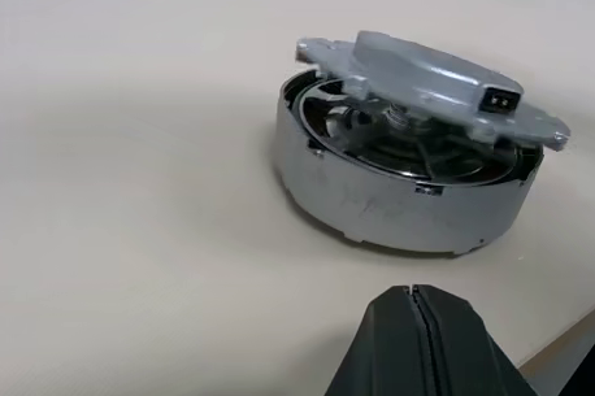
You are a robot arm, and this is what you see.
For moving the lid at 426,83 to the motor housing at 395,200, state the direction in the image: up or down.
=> Down
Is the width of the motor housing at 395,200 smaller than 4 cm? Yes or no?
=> No
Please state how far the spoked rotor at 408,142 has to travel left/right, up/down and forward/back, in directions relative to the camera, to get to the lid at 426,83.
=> 0.5 cm right, 1.8 cm up, 0.1 cm forward
